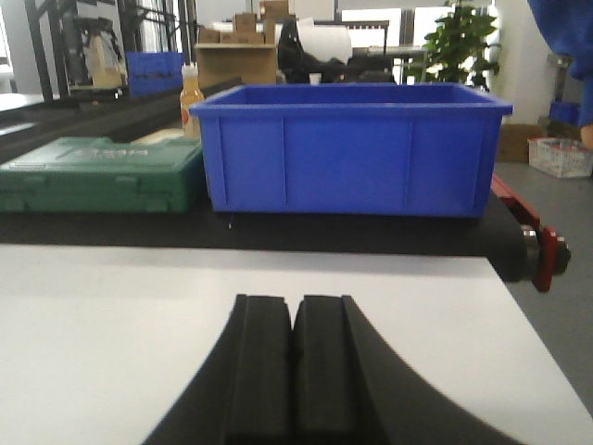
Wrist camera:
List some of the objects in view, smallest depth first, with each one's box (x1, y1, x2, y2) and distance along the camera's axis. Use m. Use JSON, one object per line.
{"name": "blue plastic bin", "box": [190, 83, 511, 217], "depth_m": 0.688}
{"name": "green plastic case", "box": [0, 137, 206, 212], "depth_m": 0.760}
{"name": "orange bottle", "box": [180, 65, 205, 138], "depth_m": 1.177}

